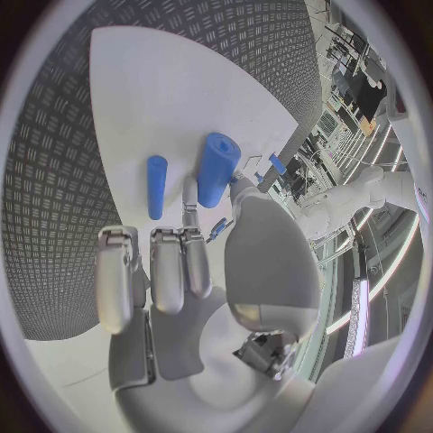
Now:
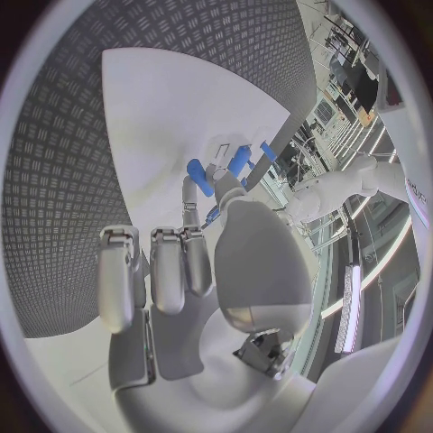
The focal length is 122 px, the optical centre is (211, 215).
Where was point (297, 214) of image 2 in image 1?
[306, 231]
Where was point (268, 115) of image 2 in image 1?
[278, 124]
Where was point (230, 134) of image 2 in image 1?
[240, 143]
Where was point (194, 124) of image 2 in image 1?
[201, 128]
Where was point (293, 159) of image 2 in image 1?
[297, 172]
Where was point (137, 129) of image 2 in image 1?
[132, 129]
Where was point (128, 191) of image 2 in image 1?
[123, 204]
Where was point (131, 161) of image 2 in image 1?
[125, 169]
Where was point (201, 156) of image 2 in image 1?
hidden
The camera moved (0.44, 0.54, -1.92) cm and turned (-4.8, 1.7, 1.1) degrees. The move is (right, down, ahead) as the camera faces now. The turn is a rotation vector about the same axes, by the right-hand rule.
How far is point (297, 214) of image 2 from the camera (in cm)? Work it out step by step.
In image 1: (306, 231)
Lens distortion: too large to triangulate
Depth by eye ≈ 33.1 cm
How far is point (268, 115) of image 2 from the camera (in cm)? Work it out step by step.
In image 1: (278, 124)
Lens distortion: too large to triangulate
Depth by eye ≈ 18.2 cm
